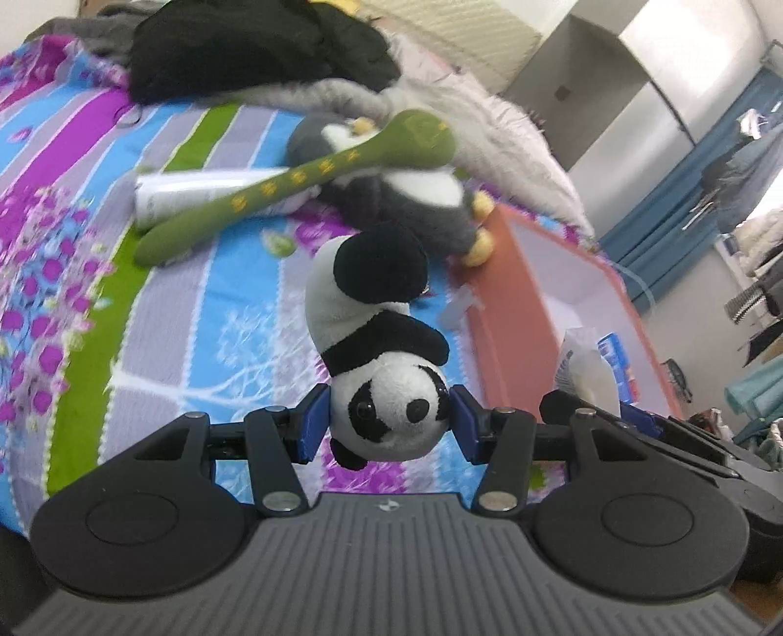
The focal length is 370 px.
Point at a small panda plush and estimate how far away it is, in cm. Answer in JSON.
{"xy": [381, 356], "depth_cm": 14.4}
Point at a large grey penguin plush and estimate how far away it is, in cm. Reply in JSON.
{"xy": [428, 202], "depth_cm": 45.7}
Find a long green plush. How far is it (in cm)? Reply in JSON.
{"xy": [417, 140], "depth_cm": 45.0}
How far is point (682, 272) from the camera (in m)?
1.841
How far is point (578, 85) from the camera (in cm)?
176.7
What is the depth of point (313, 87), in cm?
56.4
